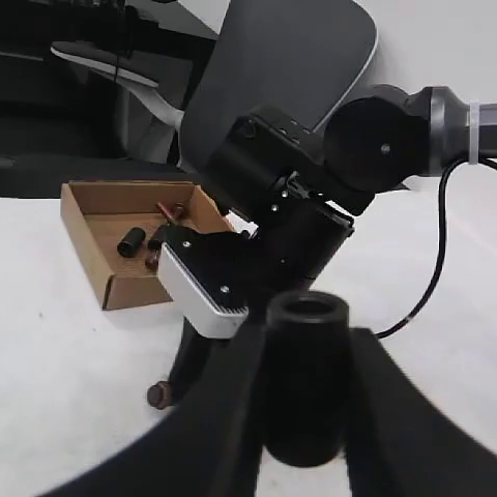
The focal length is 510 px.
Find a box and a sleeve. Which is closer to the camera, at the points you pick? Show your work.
Box: at (139, 290), depth: about 46.2 cm
Sleeve: at (301, 414), depth: about 10.4 cm
Compare the depths: 10.4 < 46.2
Closer to the camera: sleeve
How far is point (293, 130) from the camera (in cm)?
34.6
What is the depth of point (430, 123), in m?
0.320
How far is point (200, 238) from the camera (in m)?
0.320
